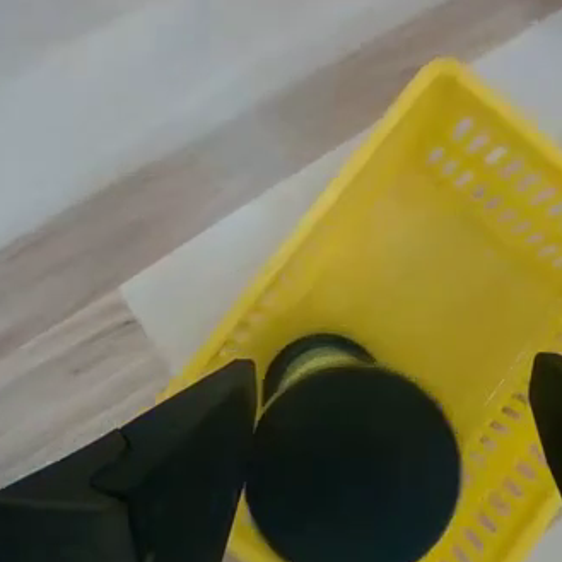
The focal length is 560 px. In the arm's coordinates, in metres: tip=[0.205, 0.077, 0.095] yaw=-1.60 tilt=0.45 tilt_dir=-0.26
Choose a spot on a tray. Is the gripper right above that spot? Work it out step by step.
Tray: at (485, 262)
Going straight down, the gripper lands at: (401, 378)
Error right in the image ~ 0.056 m
Error up in the image ~ 0.037 m
Image right, in the arm's axes = (cos(yaw), sin(yaw)) = (cos(-1.60), sin(-1.60)) = (-0.029, -1.000)
Image up, in the arm's axes = (-sin(yaw), cos(yaw)) = (1.000, -0.029)
Move = error right * image right + error up * image up = 0.056 * (-0.029, -1.000) + 0.037 * (1.000, -0.029) = (0.035, -0.057) m
Target = tip + move = (0.205, 0.077) + (0.035, -0.057) = (0.240, 0.020) m
Length of the move = sqrt(0.035**2 + (-0.057)**2) = 0.067 m
Lined up (within 0.02 m)? 0.067 >= 0.02, so no
